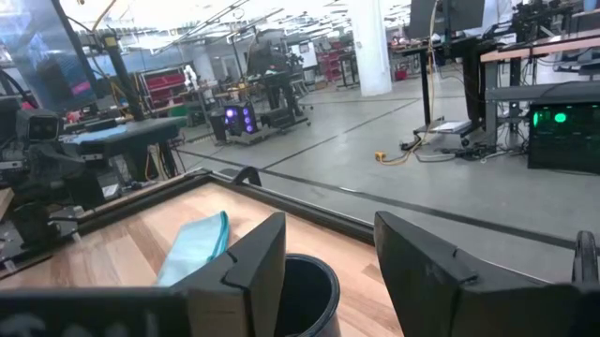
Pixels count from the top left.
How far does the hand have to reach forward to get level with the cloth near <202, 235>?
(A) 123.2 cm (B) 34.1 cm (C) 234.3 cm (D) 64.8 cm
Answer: (B) 34.1 cm
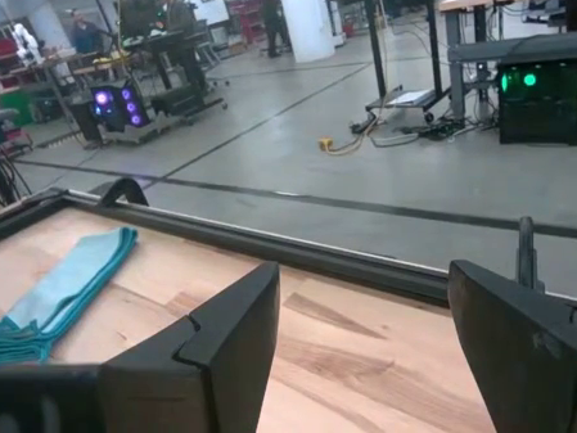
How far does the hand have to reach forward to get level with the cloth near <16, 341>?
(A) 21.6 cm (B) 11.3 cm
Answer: (A) 21.6 cm
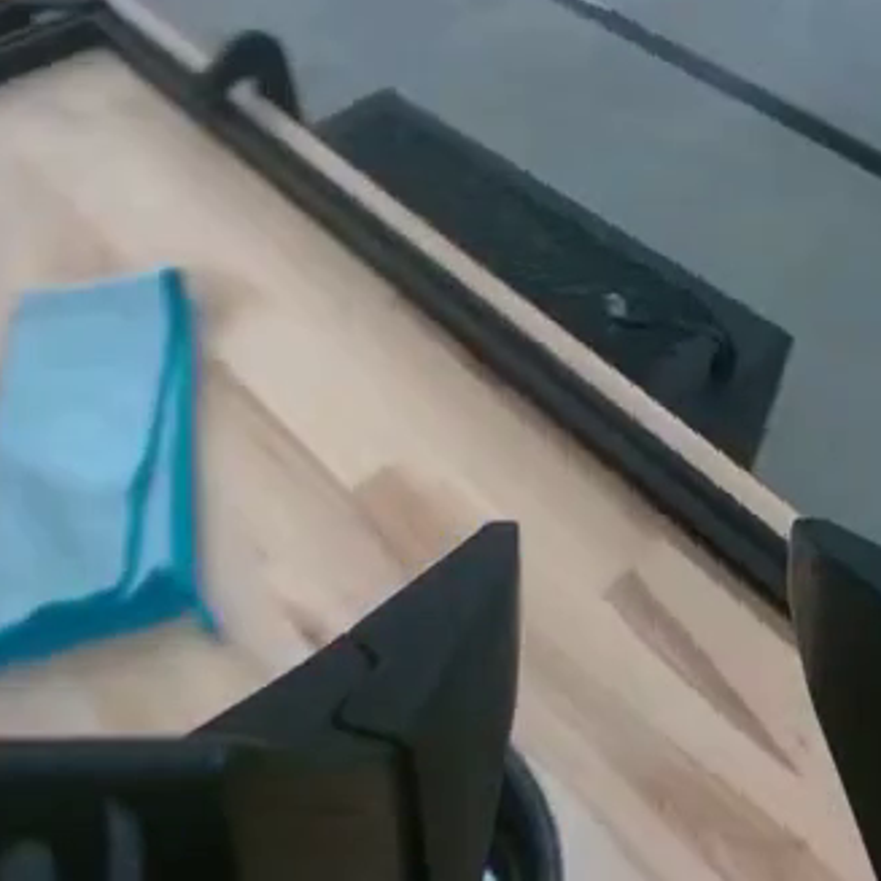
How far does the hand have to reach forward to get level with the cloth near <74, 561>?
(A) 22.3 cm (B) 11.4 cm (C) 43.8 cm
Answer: (A) 22.3 cm
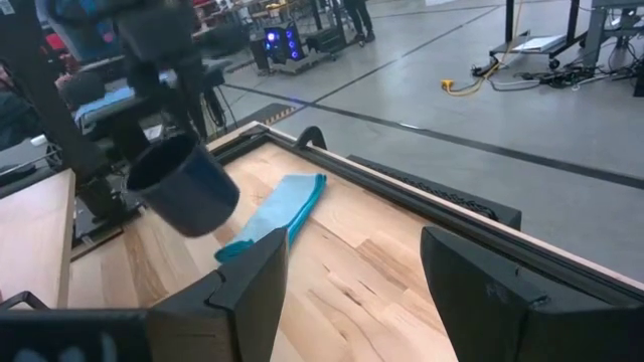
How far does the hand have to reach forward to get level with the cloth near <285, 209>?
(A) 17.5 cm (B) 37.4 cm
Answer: (B) 37.4 cm
